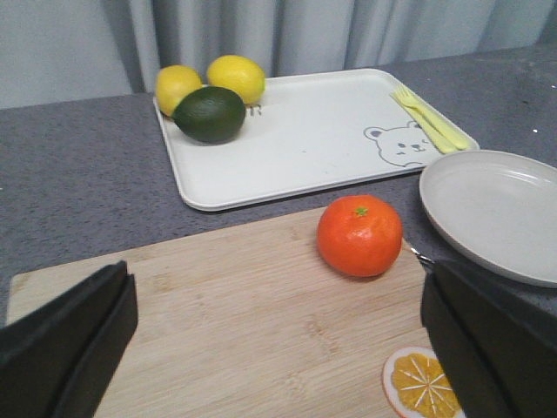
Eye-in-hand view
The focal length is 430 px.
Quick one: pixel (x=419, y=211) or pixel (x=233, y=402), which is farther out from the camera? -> pixel (x=419, y=211)
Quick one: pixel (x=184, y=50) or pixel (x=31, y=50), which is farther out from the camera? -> pixel (x=184, y=50)
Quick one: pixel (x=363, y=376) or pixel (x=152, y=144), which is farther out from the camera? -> pixel (x=152, y=144)
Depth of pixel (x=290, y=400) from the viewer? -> 11 inches
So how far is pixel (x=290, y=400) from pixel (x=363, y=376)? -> 2 inches
